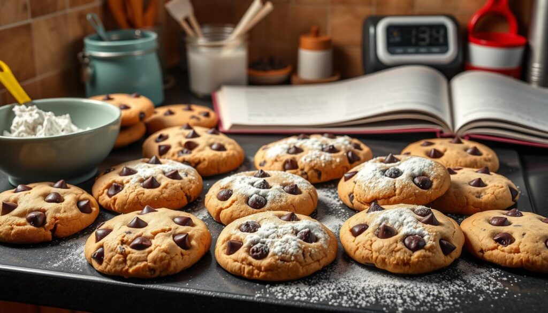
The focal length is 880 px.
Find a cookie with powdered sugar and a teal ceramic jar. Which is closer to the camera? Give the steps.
Cookie with powdered sugar: at (403, 238), depth ~ 58.4 cm
Teal ceramic jar: at (123, 65), depth ~ 80.1 cm
Depths: 58.4 < 80.1
Closer: cookie with powdered sugar
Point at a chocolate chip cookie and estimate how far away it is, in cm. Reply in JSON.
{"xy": [147, 244], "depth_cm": 58.2}
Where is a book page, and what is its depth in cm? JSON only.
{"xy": [340, 98], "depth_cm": 82.4}
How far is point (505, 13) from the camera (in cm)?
87.0
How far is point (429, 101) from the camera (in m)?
0.77
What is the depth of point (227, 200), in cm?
63.4
